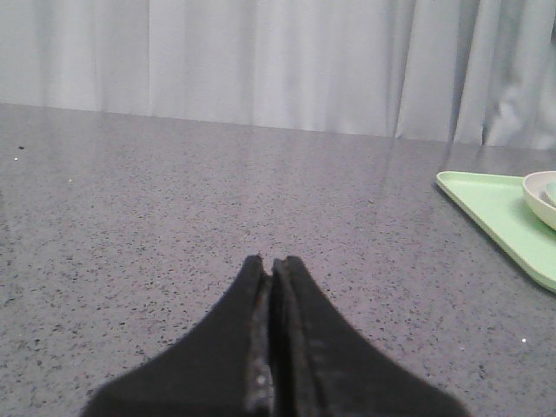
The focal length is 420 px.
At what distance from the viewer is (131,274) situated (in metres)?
0.292

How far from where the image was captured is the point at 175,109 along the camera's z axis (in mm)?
754

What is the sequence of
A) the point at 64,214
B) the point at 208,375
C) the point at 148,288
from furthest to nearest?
the point at 64,214, the point at 148,288, the point at 208,375

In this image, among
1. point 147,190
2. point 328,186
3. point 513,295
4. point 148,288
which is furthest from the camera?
point 328,186

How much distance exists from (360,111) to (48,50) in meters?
0.541

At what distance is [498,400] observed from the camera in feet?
0.704

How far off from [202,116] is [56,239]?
1.525 feet

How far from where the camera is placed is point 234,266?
31.1 centimetres

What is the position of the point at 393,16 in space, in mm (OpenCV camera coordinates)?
(187, -282, 698)

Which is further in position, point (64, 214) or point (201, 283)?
point (64, 214)

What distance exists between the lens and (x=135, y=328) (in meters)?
0.241

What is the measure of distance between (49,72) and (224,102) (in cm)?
30.1

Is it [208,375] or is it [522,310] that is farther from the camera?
[522,310]

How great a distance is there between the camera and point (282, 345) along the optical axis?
0.094 metres

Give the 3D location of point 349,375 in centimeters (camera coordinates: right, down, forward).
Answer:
(1.1, 2.9, 6.6)

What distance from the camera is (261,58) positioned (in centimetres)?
72.3

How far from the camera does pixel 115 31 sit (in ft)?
2.324

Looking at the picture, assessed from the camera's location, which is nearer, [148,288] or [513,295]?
[148,288]

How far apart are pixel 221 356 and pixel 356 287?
0.797 ft

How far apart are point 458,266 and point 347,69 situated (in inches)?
18.51

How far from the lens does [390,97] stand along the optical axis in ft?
2.446

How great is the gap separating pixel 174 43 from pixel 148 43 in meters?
0.042

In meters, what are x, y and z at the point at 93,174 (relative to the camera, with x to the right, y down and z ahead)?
(-0.201, -0.016, 0.465)
